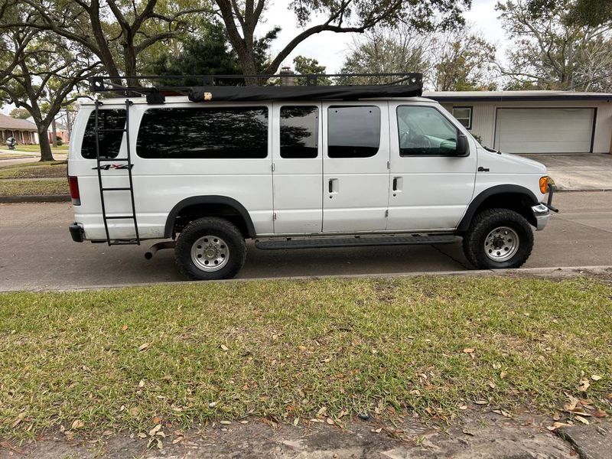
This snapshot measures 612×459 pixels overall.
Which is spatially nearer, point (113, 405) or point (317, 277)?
point (113, 405)

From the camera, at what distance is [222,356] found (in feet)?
11.0

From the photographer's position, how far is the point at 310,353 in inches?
133

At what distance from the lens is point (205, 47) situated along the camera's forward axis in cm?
1727

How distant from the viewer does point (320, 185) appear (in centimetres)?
545

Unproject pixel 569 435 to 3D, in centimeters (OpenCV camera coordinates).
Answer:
(149, 116, 254)

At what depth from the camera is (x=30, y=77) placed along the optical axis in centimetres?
2950

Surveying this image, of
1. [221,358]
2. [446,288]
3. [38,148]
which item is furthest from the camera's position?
[38,148]

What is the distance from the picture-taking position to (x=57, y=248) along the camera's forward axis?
24.3 ft

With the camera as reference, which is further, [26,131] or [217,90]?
[26,131]

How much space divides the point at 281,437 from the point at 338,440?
32 cm

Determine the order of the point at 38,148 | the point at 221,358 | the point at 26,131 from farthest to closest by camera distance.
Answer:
1. the point at 26,131
2. the point at 38,148
3. the point at 221,358

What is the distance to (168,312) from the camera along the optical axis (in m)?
4.16

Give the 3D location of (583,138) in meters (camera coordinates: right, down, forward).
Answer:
(13.77, -4.50, 22.36)

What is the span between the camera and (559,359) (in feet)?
10.5

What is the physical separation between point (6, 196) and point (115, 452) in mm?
12507

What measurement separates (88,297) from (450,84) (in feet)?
133

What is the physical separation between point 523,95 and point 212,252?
19867mm

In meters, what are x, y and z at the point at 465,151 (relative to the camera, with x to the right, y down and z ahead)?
(1.93, -0.95, 5.44)

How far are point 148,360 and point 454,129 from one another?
432cm

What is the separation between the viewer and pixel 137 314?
13.6ft

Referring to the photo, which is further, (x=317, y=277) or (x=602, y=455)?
(x=317, y=277)

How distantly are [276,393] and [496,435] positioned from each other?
4.34 feet
